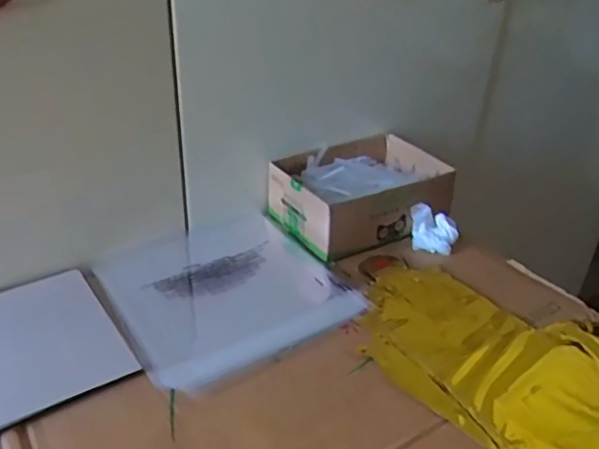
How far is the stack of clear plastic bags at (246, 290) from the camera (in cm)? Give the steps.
Endpoints: (155, 385), (359, 293)
Physical size ≈ 22.8 cm
Apparent size = √((359 − 155)² + (385 − 293)²) = 224 px
Focal length ≈ 600 px
Distance from the camera = focal length × physical size ÷ apparent size = 600 × 22.8 ÷ 224 = 61.1 cm
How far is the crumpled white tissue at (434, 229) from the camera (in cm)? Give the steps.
Endpoints: (426, 204), (426, 251)
Physical size ≈ 5.3 cm
Apparent size = 251 − 204 = 47 px
Distance from the camera = focal length × physical size ÷ apparent size = 600 × 5.3 ÷ 47 = 67.7 cm
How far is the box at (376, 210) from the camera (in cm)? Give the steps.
Endpoints: (273, 218), (454, 168)
Physical size ≈ 22.5 cm
Apparent size = √((454 − 273)² + (218 − 168)²) = 188 px
Distance from the camera = focal length × physical size ÷ apparent size = 600 × 22.5 ÷ 188 = 71.8 cm
